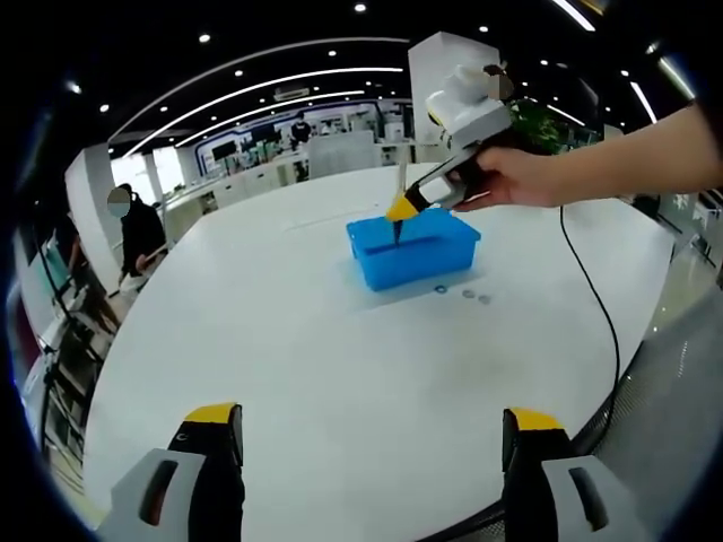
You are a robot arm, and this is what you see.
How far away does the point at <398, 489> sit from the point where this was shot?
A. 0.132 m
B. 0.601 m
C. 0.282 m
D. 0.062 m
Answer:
A. 0.132 m
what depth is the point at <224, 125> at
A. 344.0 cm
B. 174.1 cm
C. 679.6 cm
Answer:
A. 344.0 cm
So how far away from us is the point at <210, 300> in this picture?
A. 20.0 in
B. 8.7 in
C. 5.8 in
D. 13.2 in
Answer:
D. 13.2 in
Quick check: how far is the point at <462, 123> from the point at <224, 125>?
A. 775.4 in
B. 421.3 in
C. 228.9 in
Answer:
C. 228.9 in
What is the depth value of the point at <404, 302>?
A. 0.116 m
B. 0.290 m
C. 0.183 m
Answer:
B. 0.290 m
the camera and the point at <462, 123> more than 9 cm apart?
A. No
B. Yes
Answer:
B. Yes
